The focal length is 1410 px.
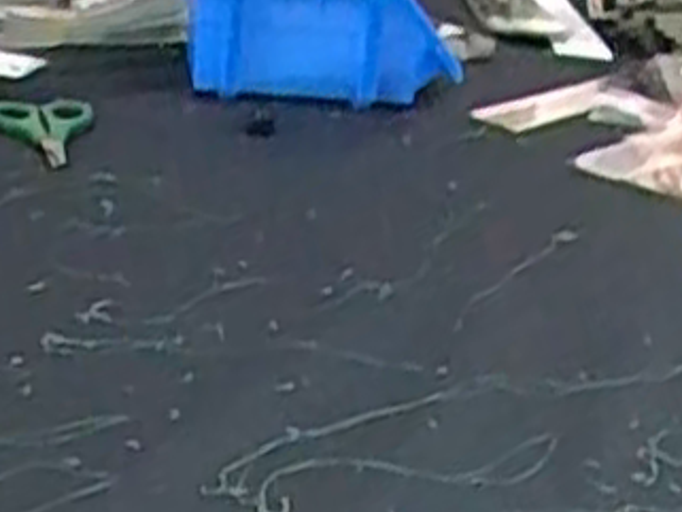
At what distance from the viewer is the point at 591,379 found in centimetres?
58.8

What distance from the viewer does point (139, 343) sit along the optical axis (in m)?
0.579

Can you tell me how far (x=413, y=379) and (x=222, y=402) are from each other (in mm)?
86

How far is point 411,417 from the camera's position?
553 millimetres

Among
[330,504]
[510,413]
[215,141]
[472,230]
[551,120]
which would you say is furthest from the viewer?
[551,120]

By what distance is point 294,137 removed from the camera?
863 millimetres

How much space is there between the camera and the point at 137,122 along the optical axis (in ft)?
2.751

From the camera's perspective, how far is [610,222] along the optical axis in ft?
2.546

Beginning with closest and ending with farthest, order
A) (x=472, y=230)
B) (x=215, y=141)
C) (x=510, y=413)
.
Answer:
(x=510, y=413)
(x=472, y=230)
(x=215, y=141)

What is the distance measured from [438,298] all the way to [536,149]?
28.0cm

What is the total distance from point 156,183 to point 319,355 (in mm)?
212

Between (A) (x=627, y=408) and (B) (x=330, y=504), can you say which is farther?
(A) (x=627, y=408)

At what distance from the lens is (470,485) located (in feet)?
1.678

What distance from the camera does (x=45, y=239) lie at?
651mm

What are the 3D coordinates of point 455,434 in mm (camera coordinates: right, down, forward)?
(44, 68, 543)

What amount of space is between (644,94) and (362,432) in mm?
556

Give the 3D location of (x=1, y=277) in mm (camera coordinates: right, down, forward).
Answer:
(-148, 9, 613)

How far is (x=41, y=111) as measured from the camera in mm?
810

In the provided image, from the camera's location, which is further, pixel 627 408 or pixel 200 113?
pixel 200 113

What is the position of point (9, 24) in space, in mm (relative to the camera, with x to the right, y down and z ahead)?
(-214, -149, 905)

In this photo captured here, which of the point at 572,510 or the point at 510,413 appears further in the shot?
the point at 510,413

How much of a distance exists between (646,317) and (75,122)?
1.138 ft

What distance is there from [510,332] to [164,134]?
0.949 ft
